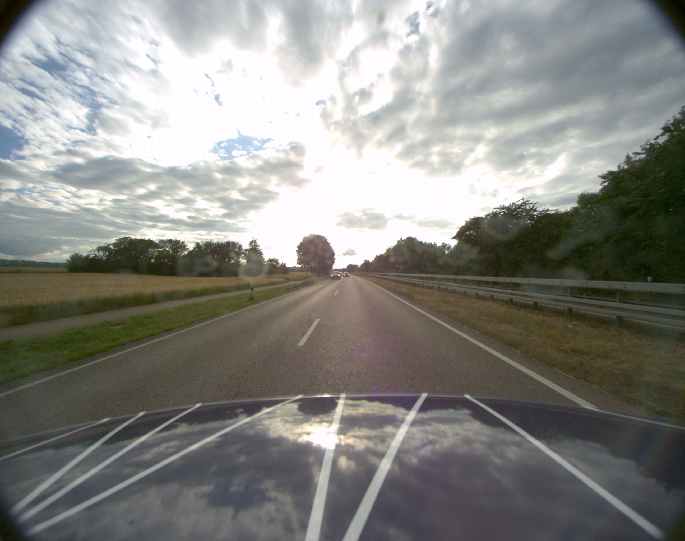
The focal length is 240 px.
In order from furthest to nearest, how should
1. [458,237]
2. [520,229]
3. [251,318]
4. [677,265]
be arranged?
[458,237], [520,229], [677,265], [251,318]

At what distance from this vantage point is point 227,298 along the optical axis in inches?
845

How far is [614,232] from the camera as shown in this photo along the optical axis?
55.7ft

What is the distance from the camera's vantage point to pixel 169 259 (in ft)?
193

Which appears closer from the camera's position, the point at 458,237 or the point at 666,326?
the point at 666,326

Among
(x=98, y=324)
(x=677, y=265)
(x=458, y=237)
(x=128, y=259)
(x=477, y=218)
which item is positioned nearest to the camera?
(x=98, y=324)

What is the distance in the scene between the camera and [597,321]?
7178 mm

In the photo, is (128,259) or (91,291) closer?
(91,291)

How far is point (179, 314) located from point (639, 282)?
28855mm

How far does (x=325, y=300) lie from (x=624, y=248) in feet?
68.4

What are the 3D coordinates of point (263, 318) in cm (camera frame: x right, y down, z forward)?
(-301, 169, 904)

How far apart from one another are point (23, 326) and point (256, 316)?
10.4 meters

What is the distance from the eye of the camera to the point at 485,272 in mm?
34107

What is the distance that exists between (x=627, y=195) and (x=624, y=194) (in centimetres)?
21

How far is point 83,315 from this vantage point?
42.2ft

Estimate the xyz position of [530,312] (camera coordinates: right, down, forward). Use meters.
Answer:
(6.76, 1.42, 8.69)

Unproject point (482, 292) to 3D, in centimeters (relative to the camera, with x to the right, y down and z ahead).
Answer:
(660, 93, 1149)

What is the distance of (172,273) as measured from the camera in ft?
196

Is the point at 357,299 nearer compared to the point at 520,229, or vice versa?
the point at 357,299

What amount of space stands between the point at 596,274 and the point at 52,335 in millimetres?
31412

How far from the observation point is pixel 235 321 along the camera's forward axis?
8.70 meters

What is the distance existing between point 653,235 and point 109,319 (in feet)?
97.4

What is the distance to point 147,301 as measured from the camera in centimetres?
1716
